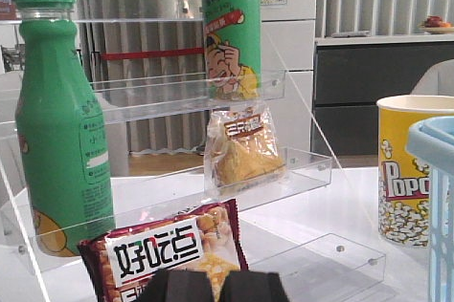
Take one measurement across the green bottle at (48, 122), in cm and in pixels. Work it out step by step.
Real size ≈ 6.5 cm
Endpoints: (15, 127), (103, 115)
Apparent size = sqrt((103 - 15)^2 + (127 - 115)^2) = 89 px
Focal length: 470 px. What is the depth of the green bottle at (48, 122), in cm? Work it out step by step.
Depth = focal length * real size / apparent size = 470 * 6.5 / 89 = 34.3 cm
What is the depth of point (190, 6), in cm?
57.1
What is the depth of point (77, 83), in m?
0.352
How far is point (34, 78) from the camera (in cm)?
34.3
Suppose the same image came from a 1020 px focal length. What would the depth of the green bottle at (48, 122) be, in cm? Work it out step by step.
Depth = focal length * real size / apparent size = 1020 * 6.5 / 89 = 74.5 cm
